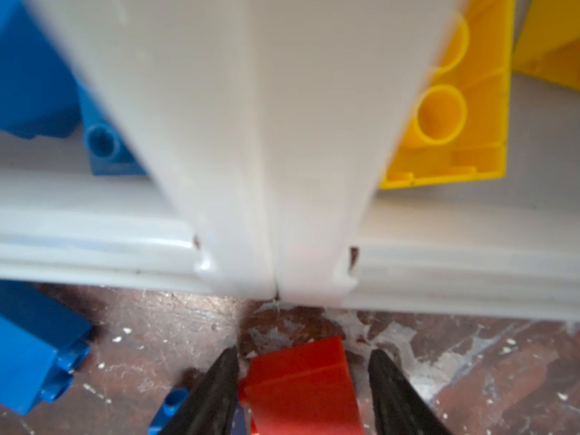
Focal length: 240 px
- the small red lego at <300, 392> depth estimate (cm): 8.6
- the spot at <71, 74> depth estimate (cm): 7.1
- the spot at <525, 155> depth estimate (cm): 8.1
- the spot at <493, 324> depth estimate (cm): 9.5
- the spot at <47, 303> depth estimate (cm): 10.1
- the spot at <116, 147> depth estimate (cm): 6.5
- distance from camera to the spot at <76, 312> (cm): 10.4
